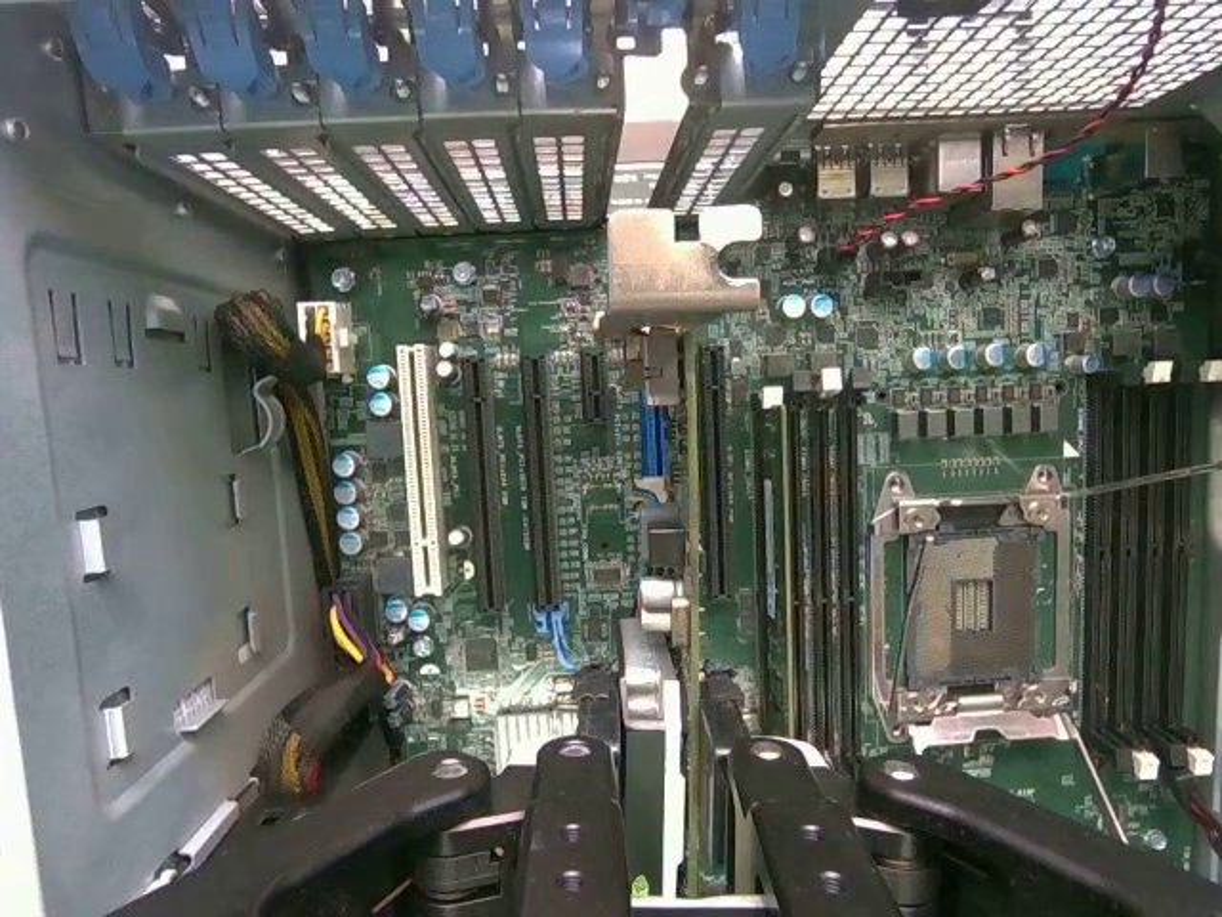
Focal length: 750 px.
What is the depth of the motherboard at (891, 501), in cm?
27.6
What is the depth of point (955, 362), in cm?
26.1
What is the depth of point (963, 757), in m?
0.284
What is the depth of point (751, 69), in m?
0.151
